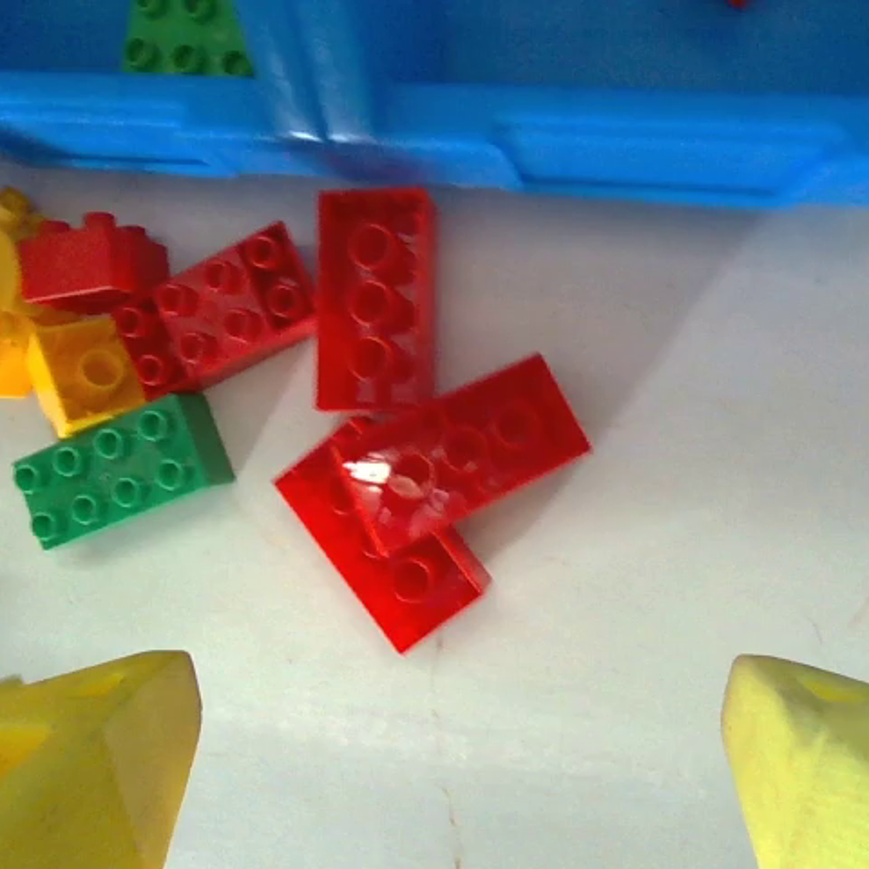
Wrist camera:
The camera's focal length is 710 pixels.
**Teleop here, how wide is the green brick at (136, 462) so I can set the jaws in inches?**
1

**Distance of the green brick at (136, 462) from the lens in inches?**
9

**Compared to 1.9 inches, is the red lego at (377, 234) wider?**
no

